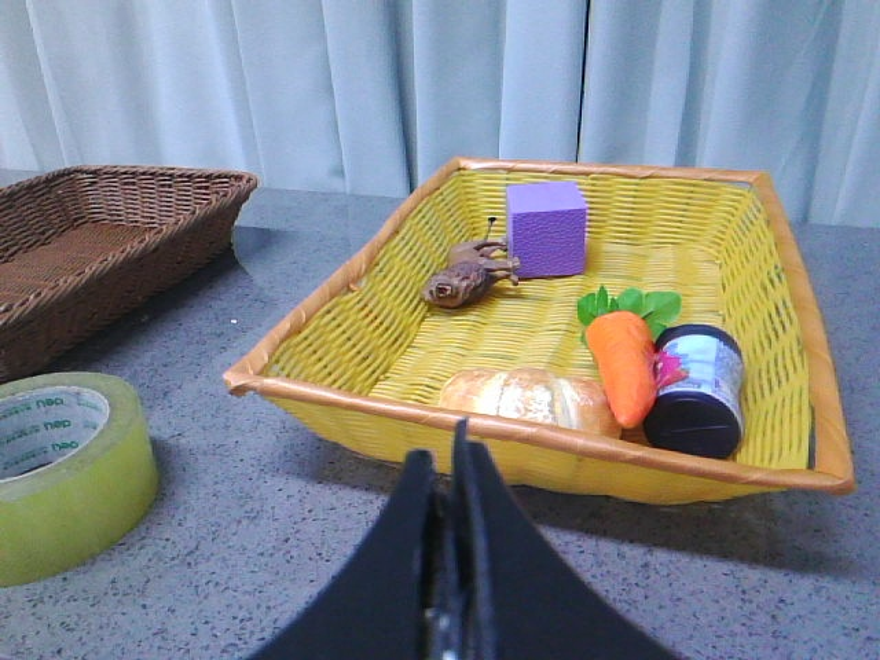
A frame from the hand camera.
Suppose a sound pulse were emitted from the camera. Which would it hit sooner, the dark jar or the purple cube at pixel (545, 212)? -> the dark jar
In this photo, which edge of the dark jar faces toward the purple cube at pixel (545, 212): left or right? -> left
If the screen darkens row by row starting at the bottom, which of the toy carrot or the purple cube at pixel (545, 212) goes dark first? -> the toy carrot
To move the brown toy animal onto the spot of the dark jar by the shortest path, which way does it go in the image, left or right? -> right
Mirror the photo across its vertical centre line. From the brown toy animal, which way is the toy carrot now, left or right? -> left
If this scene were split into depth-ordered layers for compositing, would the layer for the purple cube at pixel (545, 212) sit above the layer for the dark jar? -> no
